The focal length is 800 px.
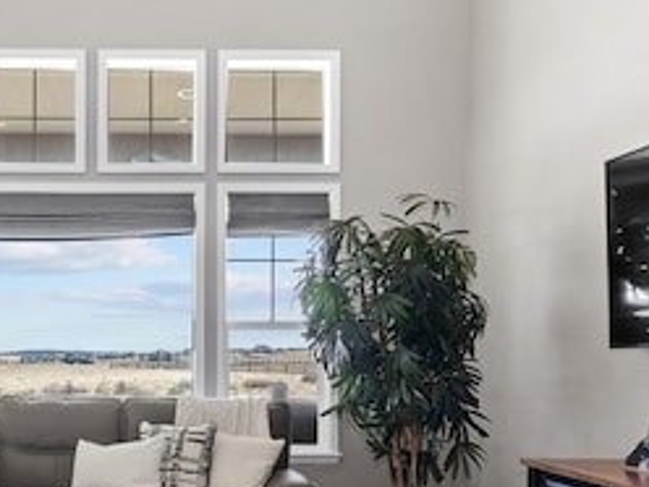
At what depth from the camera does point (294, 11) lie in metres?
5.53

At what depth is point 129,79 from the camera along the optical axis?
5.29m

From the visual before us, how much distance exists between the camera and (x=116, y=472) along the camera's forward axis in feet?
13.3

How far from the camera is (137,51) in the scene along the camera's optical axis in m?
5.25

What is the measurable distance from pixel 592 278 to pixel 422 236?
812 mm

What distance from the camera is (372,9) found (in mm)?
5657

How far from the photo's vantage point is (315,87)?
5621mm

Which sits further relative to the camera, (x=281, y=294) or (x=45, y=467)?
(x=281, y=294)

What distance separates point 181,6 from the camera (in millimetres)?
5356

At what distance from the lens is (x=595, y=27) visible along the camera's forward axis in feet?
14.7

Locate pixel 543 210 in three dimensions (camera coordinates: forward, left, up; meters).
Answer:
(4.78, -1.11, 0.14)

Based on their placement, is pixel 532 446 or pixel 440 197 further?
pixel 440 197

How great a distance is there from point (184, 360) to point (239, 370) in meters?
0.37

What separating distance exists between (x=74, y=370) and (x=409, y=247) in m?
2.28

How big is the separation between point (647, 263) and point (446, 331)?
110 centimetres

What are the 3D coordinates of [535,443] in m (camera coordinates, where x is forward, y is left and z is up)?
(4.65, -1.11, -1.11)

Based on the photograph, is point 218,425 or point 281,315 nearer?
point 218,425

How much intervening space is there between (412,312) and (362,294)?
0.28 meters

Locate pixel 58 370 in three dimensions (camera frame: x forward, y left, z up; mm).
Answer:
(5046, 1744, -824)

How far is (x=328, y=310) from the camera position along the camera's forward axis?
435 centimetres

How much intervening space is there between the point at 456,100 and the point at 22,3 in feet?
9.38
